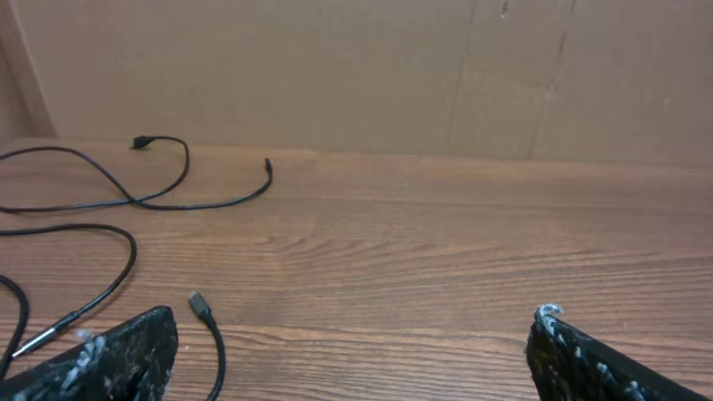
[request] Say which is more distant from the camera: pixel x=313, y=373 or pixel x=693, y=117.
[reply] Pixel x=693, y=117
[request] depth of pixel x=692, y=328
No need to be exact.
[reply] About 12 in
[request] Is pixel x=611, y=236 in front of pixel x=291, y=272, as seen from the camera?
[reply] No
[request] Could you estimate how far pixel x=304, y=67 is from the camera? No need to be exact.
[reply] About 22 in
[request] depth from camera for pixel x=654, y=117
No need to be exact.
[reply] About 23 in
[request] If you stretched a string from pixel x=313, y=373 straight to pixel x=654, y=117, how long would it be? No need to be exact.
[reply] About 27 in
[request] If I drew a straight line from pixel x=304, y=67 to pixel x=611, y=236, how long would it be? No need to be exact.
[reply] About 19 in
